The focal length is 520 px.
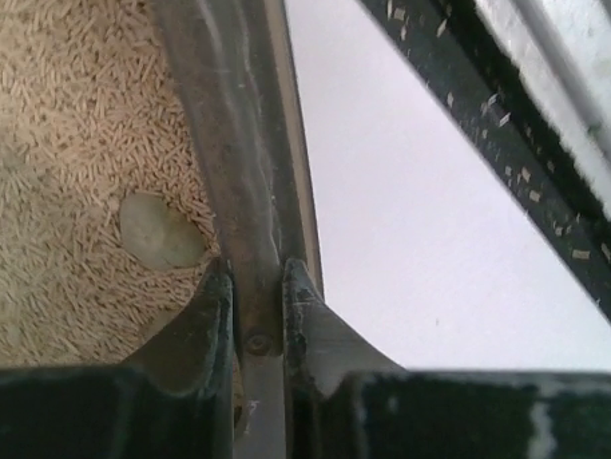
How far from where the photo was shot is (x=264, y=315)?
0.452 feet

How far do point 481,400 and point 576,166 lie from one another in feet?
0.773

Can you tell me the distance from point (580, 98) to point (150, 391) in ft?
0.763

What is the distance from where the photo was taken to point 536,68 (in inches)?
8.37

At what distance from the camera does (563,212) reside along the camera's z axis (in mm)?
248

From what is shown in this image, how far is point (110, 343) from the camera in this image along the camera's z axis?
202mm

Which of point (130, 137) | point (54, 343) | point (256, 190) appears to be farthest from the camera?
point (54, 343)

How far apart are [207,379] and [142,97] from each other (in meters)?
0.123

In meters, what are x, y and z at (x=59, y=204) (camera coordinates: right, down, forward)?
(-0.086, -0.009, 0.176)

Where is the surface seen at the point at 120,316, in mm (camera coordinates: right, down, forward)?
(-72, 34, 199)

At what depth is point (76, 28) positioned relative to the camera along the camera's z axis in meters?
0.155

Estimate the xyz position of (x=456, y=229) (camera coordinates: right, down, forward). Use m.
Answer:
(0.067, 0.000, 0.237)

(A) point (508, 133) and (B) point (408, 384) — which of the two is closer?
(B) point (408, 384)

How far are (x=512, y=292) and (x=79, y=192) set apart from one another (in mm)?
202

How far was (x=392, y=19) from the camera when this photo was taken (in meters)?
0.193

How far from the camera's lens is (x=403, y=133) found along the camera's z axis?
0.697ft

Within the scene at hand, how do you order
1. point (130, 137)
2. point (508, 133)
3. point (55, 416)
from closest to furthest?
point (55, 416) → point (130, 137) → point (508, 133)

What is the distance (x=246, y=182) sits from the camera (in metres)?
0.126

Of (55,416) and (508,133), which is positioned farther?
(508,133)

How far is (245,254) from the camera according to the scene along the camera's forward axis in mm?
132

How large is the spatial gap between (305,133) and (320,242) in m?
0.049

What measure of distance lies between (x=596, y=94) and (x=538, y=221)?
6.0cm

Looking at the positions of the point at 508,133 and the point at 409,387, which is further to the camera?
the point at 508,133
